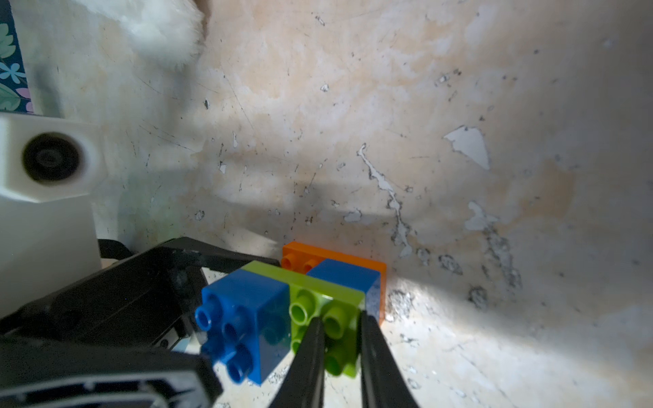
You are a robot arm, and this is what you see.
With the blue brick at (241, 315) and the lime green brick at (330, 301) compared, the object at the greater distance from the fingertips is the blue brick.
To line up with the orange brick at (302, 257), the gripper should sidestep left.
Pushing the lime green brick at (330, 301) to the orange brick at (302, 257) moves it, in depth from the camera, farther
